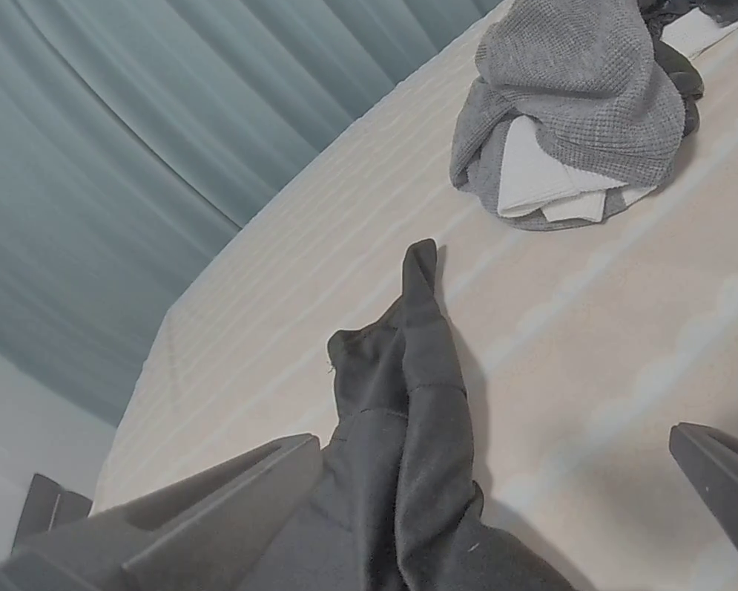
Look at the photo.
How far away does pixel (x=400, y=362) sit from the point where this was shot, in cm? Close to 25.1 centimetres.
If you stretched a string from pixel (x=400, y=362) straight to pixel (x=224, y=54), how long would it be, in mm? My estimate is 1327 millimetres.
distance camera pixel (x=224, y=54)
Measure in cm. I'd estimate 114.9 centimetres.
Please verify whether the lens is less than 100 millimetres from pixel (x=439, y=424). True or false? False.
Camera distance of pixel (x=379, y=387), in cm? I'd say 24.7 centimetres.
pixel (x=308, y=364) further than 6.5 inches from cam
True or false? True.
